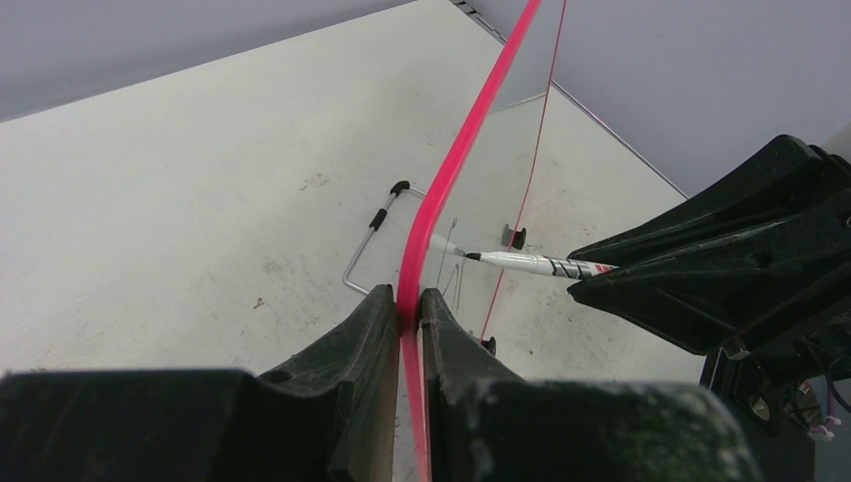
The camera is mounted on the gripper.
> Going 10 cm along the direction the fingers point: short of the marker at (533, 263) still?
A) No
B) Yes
A
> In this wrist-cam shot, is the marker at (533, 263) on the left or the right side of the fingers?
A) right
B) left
A
